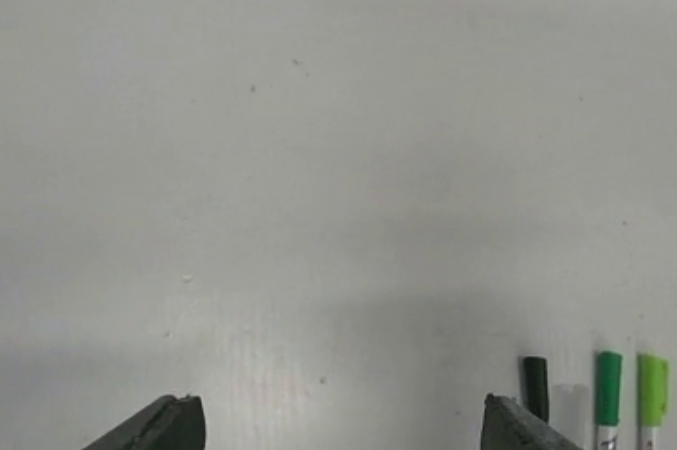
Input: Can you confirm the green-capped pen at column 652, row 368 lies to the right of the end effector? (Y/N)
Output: Y
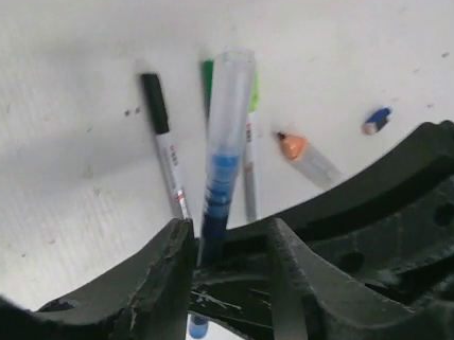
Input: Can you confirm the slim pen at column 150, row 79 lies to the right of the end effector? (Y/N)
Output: N
